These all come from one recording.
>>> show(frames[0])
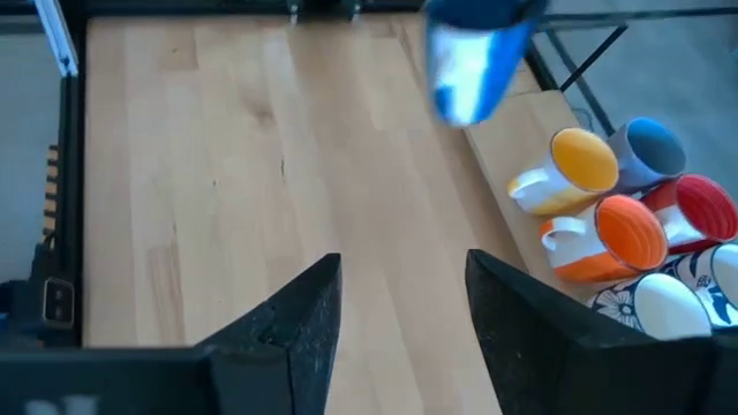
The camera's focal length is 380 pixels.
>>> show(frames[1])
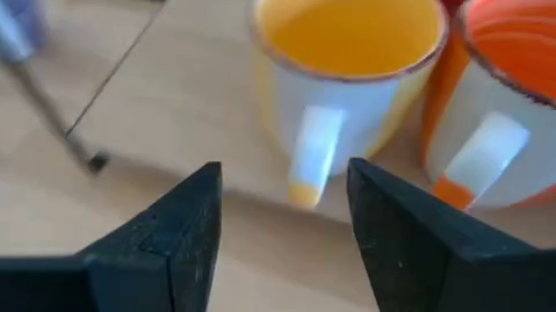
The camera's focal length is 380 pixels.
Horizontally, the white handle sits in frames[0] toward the right.
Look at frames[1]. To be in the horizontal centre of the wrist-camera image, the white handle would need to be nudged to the left.
